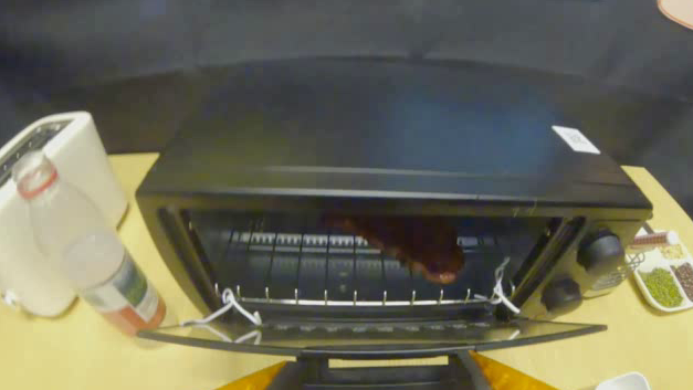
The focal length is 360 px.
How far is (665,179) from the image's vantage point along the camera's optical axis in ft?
2.07

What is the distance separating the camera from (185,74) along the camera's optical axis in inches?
19.47

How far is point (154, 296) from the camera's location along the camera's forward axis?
0.25 metres

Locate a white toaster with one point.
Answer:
[4, 239]

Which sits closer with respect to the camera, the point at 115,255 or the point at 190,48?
the point at 115,255

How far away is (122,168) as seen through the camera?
0.51 metres

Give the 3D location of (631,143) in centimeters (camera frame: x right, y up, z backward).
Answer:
(61.6, 13.8, -57.9)

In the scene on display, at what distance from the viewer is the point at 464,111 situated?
0.778 ft

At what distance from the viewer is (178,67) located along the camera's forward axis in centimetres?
48.4

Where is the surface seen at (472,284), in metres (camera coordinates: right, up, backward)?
(0.104, -0.084, -0.270)

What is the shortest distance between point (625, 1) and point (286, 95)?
616mm

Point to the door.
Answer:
(369, 336)

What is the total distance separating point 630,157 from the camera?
23.69 inches

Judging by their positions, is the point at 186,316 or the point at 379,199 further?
the point at 186,316

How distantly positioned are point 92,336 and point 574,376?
469mm

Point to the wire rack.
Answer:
(325,271)

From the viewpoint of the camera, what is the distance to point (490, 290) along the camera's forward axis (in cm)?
26.7

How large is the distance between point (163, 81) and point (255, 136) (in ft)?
1.40

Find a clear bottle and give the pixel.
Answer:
(87, 255)

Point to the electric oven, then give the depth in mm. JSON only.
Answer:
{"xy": [392, 228], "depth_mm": 294}

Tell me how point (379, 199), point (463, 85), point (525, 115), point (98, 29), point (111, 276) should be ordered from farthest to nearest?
1. point (98, 29)
2. point (463, 85)
3. point (525, 115)
4. point (111, 276)
5. point (379, 199)

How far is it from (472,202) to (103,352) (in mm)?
349

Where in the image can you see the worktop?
(38,366)
